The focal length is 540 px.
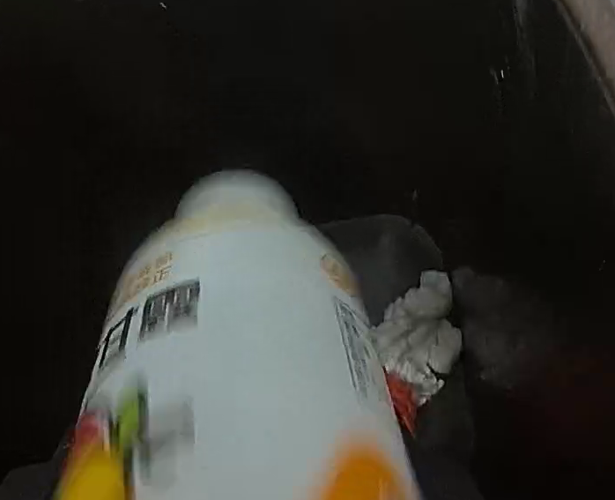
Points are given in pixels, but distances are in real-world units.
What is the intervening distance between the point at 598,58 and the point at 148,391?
117mm

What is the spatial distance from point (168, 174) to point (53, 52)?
118 mm

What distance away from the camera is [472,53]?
0.650ft

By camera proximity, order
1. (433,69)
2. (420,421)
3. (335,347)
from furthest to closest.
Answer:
(420,421) → (433,69) → (335,347)

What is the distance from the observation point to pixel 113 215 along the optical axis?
26.9 cm

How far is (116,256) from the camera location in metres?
0.267

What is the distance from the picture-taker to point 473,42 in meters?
0.193

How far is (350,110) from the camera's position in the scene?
308 mm

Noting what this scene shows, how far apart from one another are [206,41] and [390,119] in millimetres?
119

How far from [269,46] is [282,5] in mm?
27

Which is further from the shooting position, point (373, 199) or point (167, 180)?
point (373, 199)

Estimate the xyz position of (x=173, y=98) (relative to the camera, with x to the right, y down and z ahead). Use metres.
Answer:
(-0.070, -0.082, 0.276)

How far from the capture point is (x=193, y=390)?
0.260 ft

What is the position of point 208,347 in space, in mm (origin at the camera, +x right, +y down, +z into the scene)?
(-16, 16, 85)

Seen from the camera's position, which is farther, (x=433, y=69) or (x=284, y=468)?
(x=433, y=69)

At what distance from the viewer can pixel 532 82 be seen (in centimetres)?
14.9

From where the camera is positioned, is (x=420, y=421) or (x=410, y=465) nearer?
(x=410, y=465)

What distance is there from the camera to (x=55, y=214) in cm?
21.8

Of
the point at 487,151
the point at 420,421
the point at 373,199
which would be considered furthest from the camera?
the point at 373,199

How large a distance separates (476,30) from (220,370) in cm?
16.4

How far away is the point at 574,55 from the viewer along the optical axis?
4.58 inches

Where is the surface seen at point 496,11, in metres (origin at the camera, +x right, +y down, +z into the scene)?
(0.064, -0.078, 0.160)

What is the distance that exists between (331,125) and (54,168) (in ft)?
0.549
